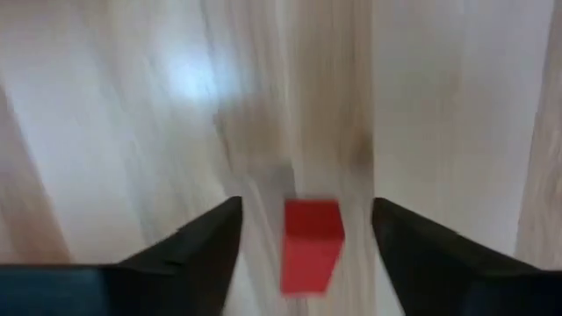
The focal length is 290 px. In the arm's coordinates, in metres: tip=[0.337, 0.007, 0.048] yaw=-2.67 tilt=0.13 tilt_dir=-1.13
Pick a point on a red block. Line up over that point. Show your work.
Red block: pixel (309, 237)
Going straight down, the gripper lands at: (301, 177)
Offset right in the image ≈ 0.002 m
Offset up in the image ≈ -0.020 m
Image right, in the arm's axes = (cos(yaw), sin(yaw)) = (cos(-2.67), sin(-2.67)) = (-0.891, -0.454)
Image up, in the arm's axes = (-sin(yaw), cos(yaw)) = (0.454, -0.891)
Move = offset right · image right + offset up · image up = 0.002 · (-0.891, -0.454) + (-0.020) · (0.454, -0.891) = (-0.011, 0.017) m
Goal = tip + move = (0.337, 0.007) + (-0.011, 0.017) = (0.326, 0.024) m
Length of the move = √((-0.011)² + 0.017²) = 0.02025 m
Lined up to begin with (within 0.02 m)? 0.02025 ≥ 0.02, so no
